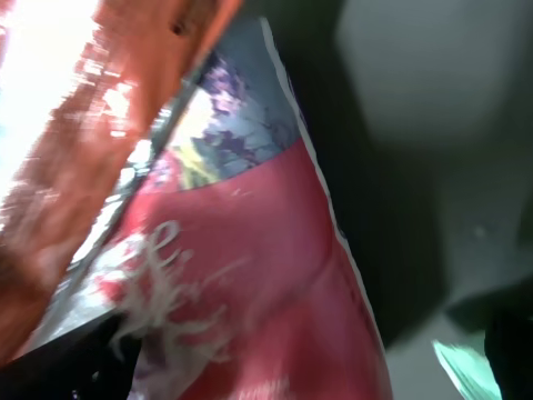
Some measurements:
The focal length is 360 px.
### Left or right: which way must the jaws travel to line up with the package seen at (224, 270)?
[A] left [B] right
A

